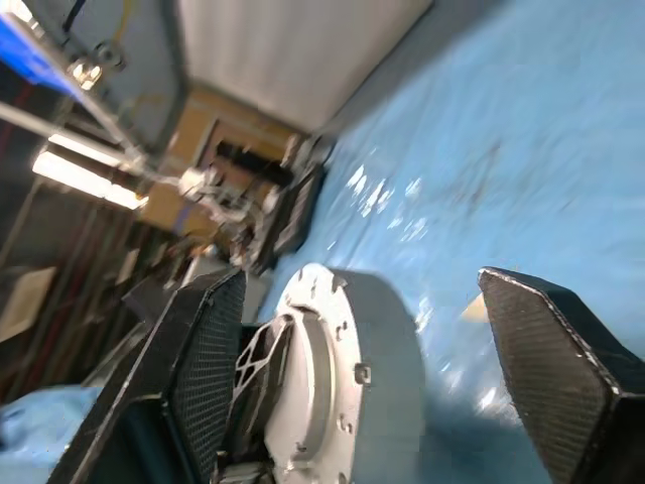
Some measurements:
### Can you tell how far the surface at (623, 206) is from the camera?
Around 161 millimetres.

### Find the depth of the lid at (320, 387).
Around 119 millimetres.

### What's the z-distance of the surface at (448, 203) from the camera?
Around 281 millimetres.

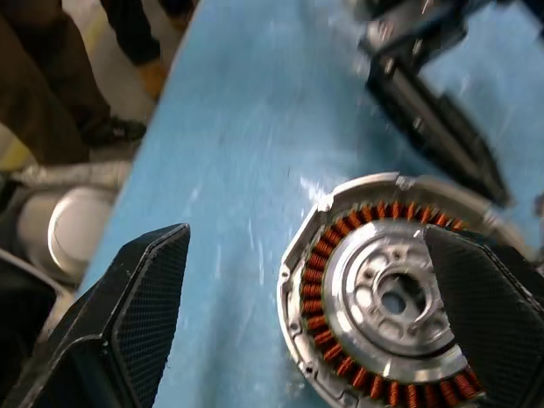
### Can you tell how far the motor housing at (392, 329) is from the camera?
Around 127 millimetres.

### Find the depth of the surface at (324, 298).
Around 133 millimetres.

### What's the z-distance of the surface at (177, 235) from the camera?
Around 90 millimetres.

